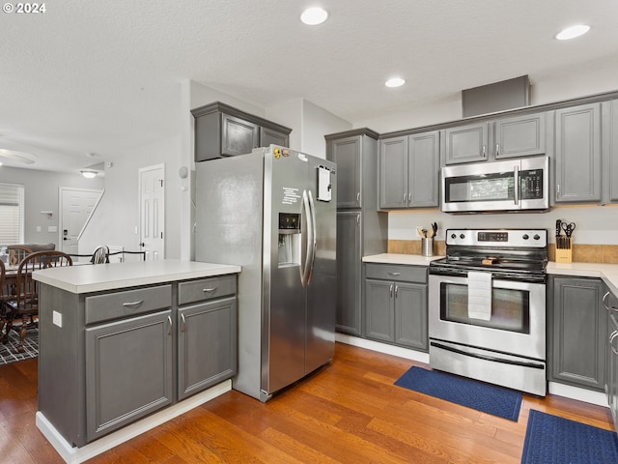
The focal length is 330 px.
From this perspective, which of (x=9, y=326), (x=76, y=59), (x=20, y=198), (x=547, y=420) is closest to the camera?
(x=547, y=420)

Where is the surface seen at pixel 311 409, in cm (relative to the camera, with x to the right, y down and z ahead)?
(2, 125, 235)

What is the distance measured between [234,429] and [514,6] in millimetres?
3153

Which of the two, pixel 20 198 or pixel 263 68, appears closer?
pixel 263 68

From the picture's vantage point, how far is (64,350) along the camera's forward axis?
6.00 feet

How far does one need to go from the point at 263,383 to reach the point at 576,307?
92.3 inches

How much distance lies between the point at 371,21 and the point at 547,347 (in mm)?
2690

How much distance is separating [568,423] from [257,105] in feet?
12.6

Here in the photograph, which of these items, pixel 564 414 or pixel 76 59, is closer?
pixel 564 414

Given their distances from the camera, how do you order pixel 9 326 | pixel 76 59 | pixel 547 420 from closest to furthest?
1. pixel 547 420
2. pixel 76 59
3. pixel 9 326

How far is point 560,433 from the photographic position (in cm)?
206

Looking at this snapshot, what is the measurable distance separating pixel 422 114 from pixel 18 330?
534 cm

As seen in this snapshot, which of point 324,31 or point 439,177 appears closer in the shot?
point 324,31

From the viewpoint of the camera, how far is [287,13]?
215cm

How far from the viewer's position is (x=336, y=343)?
3713 millimetres

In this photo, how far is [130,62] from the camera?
282 cm

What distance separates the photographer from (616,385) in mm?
1828

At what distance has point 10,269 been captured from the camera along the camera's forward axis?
384cm

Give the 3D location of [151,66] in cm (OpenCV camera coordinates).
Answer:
(-136, -142, 287)

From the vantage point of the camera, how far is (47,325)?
199 cm

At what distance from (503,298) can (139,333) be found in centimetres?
265

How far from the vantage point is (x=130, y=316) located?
193 cm

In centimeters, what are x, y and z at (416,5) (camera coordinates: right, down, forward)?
(67, -140, 207)
